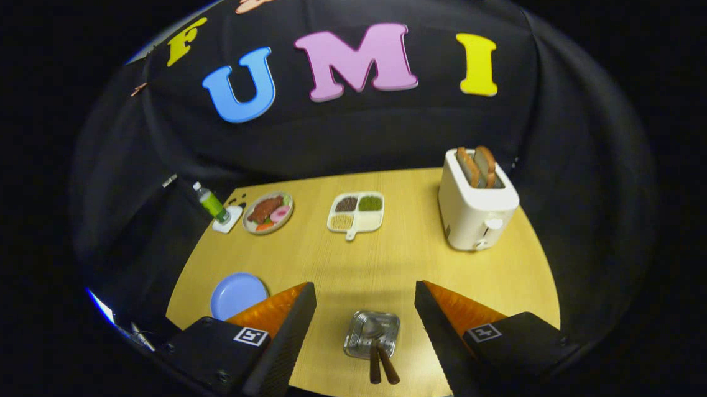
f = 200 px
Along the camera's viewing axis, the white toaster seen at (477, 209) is 29.3 centimeters out.
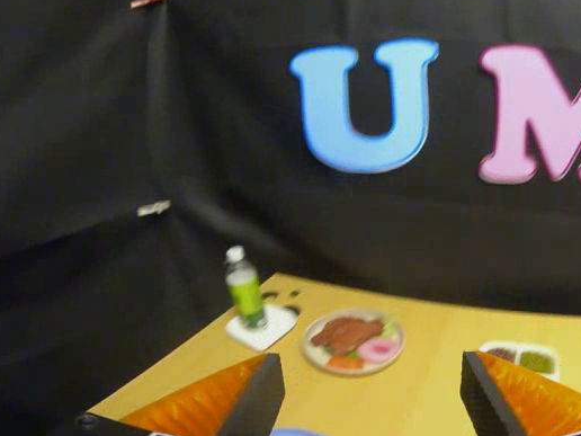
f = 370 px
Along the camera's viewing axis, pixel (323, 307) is 87.3 centimeters out.
